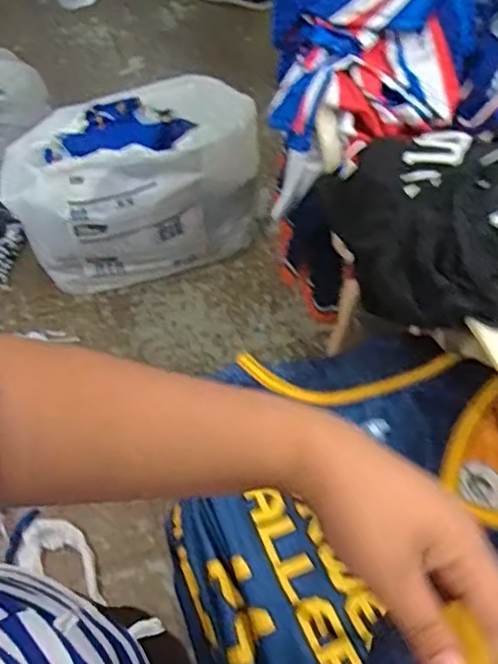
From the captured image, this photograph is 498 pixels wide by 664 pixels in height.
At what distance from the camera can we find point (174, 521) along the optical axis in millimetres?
842

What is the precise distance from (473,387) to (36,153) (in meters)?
0.953

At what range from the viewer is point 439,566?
0.310 m

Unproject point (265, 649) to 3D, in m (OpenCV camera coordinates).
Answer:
(0.017, 0.334, 0.710)

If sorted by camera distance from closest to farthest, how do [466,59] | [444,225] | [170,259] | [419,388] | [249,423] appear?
1. [249,423]
2. [444,225]
3. [419,388]
4. [466,59]
5. [170,259]

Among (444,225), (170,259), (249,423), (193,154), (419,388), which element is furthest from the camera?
(170,259)

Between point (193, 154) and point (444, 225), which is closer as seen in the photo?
point (444, 225)

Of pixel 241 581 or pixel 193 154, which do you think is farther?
pixel 193 154

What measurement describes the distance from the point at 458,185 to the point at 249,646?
53.6 cm

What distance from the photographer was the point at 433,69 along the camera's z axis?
2.981ft

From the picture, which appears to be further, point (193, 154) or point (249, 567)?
point (193, 154)

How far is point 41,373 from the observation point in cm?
34.9

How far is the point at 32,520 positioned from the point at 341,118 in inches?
34.79

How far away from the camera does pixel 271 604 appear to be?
73.3cm

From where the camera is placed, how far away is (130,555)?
122.8 cm

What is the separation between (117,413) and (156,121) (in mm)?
1119

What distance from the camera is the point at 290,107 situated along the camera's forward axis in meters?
0.955

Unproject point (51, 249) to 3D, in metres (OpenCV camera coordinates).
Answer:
(-0.407, -0.169, 1.347)

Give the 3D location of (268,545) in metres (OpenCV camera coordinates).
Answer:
(0.021, 0.242, 0.761)

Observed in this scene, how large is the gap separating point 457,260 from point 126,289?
0.952 meters

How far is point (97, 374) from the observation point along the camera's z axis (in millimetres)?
354

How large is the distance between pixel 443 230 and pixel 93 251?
81.6 cm

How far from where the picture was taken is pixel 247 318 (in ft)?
4.963
